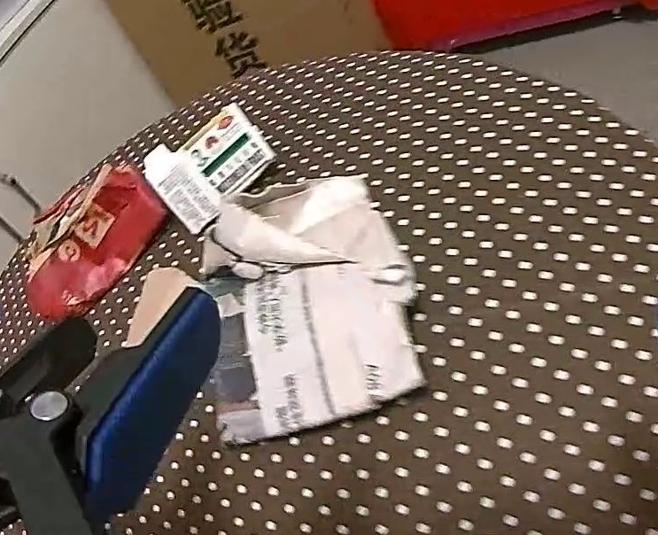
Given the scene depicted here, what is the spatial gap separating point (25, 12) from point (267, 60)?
0.526 metres

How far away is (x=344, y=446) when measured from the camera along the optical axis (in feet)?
0.766

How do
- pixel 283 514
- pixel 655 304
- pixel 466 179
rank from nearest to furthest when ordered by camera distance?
pixel 655 304, pixel 283 514, pixel 466 179

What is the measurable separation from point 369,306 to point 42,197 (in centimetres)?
82.1

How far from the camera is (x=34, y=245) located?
377 mm

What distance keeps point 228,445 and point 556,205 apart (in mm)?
200

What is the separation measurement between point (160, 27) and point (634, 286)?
1.085m

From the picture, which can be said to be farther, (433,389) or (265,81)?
(265,81)

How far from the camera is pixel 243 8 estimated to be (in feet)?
3.228

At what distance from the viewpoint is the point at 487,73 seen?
32.0cm

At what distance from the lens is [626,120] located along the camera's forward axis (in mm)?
1083

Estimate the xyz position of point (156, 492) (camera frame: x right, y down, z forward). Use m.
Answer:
(-0.093, 0.121, 0.260)

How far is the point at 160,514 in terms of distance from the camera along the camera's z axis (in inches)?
9.92

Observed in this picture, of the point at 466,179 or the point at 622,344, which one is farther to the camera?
the point at 466,179

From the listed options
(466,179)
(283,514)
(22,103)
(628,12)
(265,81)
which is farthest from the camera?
(628,12)

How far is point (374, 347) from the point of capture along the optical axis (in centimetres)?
23.3

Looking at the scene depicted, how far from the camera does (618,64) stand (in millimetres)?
1175

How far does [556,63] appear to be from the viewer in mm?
1273

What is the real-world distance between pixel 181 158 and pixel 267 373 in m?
0.160

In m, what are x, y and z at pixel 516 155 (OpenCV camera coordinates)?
(0.100, -0.059, 0.275)

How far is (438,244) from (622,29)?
136.5cm

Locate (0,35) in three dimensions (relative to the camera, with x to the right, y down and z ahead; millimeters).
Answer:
(-640, -371, 822)

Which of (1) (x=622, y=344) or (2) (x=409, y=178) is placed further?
(2) (x=409, y=178)
